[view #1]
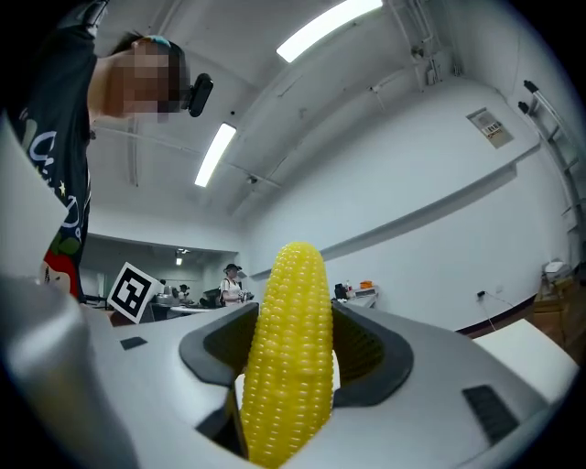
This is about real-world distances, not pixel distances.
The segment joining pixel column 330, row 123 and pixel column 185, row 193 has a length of eleven feet.
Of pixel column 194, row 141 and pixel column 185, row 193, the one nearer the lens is pixel column 194, row 141.
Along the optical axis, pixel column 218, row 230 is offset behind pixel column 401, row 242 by six feet.
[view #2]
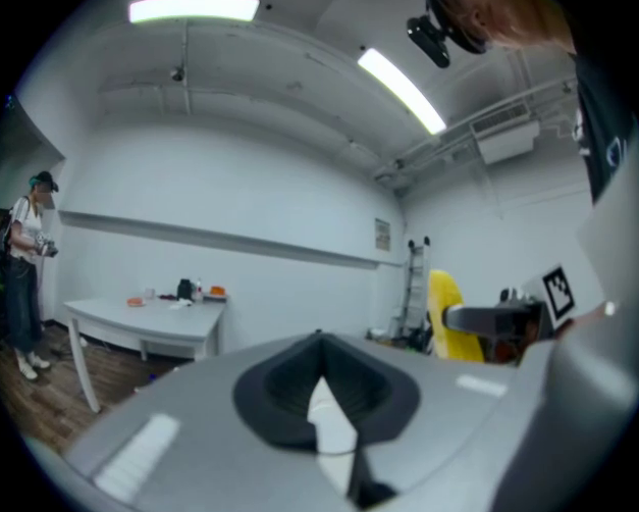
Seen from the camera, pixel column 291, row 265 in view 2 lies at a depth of six feet.
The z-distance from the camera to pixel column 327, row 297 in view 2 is seven feet.
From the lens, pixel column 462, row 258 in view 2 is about six feet away.
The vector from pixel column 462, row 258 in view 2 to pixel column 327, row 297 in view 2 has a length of seven feet.
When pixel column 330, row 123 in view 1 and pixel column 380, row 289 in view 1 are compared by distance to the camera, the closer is pixel column 380, row 289 in view 1.
